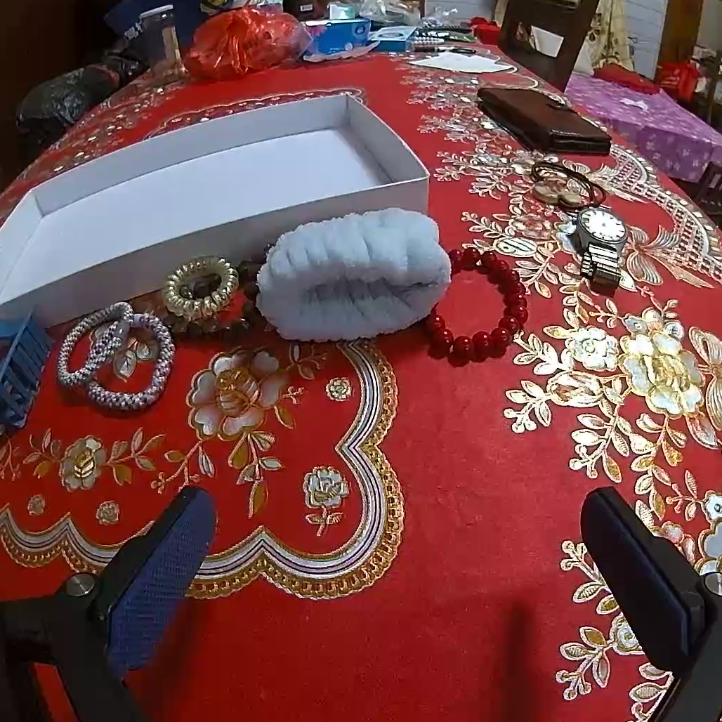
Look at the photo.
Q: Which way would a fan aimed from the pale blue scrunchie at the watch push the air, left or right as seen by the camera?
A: right
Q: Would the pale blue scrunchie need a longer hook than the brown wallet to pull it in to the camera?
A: no
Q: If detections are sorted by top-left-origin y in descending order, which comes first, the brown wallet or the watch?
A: the watch
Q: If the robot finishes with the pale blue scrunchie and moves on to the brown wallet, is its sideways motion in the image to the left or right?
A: right
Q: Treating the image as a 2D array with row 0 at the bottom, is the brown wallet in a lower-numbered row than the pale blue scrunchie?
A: no
